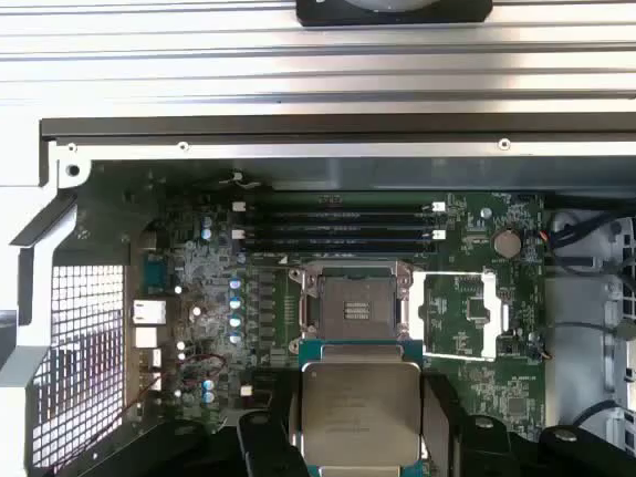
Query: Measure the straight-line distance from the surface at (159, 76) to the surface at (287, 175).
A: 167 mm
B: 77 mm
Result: A
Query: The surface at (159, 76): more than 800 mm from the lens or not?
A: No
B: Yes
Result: A
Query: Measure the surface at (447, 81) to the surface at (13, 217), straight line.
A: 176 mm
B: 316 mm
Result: B
